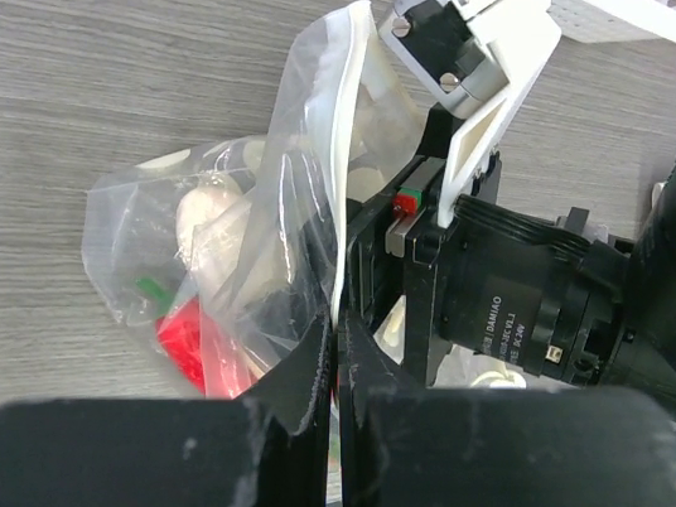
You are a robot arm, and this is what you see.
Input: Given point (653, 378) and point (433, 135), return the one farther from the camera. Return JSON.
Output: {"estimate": "point (433, 135)"}
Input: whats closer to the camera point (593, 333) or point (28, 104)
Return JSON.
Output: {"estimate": "point (593, 333)"}
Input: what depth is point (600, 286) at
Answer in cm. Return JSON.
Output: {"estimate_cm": 15.2}
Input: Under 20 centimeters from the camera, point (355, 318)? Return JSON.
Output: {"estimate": true}
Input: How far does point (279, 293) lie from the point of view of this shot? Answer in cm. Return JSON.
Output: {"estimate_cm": 16.2}
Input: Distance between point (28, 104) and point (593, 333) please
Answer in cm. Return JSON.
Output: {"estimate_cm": 26.7}
